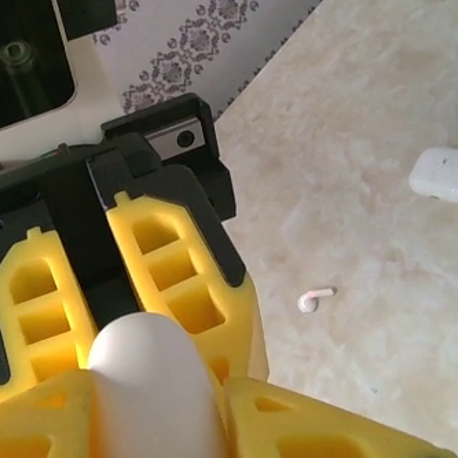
Judging by eye, the small white case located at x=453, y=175 is 42.2 cm from the camera.
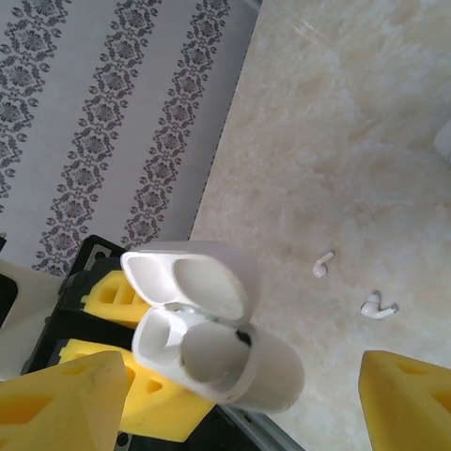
Judging by eye, the white earbud located at x=370, y=309 is 36.3 cm from the camera.
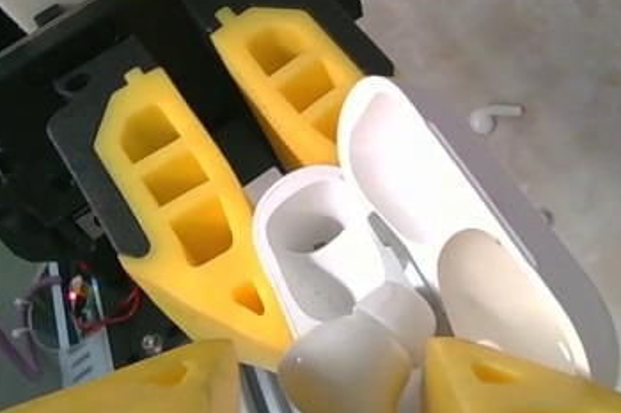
Judging by eye, the earbud located at x=495, y=112 is 44.0 cm from the camera.
